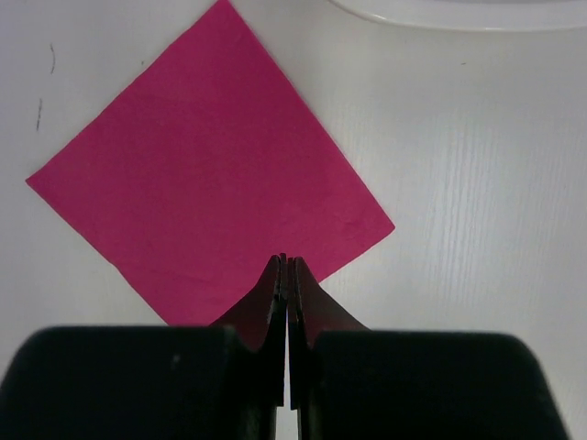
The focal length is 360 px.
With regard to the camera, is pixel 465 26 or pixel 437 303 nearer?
pixel 465 26

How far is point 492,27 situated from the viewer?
234 mm

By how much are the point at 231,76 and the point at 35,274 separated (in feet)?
0.772

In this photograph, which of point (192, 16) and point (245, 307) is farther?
point (192, 16)

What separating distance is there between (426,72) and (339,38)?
63mm

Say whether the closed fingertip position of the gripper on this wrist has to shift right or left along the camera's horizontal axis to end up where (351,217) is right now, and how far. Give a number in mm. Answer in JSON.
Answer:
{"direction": "right", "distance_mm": 47}

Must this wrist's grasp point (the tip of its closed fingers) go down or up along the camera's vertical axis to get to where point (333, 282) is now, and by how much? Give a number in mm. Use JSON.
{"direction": "down", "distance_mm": 31}

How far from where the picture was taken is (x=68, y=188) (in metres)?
0.279

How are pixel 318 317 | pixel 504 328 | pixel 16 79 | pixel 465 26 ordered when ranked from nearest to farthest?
pixel 318 317
pixel 465 26
pixel 16 79
pixel 504 328

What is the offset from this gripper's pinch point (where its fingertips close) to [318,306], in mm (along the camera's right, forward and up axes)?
(10, -57, -3)

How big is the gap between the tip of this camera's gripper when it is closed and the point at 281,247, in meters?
0.135

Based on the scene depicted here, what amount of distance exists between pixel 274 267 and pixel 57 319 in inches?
11.09

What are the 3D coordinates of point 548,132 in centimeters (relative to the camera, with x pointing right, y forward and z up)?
(18.0, 25.1, 6.3)

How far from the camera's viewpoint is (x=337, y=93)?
24.9 cm

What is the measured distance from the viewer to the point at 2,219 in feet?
0.951

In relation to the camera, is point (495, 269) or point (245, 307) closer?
point (245, 307)

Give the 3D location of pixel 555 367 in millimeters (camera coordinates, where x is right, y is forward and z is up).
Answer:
(225, 307, -125)

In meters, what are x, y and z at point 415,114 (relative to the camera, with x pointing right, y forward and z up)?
(0.084, 0.251, 0.076)

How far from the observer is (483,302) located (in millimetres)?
291

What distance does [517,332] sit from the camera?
0.298 m

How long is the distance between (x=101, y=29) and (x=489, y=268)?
0.336m

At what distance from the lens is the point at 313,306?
0.092 metres

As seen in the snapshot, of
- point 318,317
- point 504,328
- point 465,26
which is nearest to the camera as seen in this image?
point 318,317

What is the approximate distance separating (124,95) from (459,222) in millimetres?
265

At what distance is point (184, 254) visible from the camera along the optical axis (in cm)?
29.0

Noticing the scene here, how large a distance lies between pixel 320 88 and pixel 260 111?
0.045 metres

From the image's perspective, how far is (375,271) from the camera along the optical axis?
28.6 centimetres
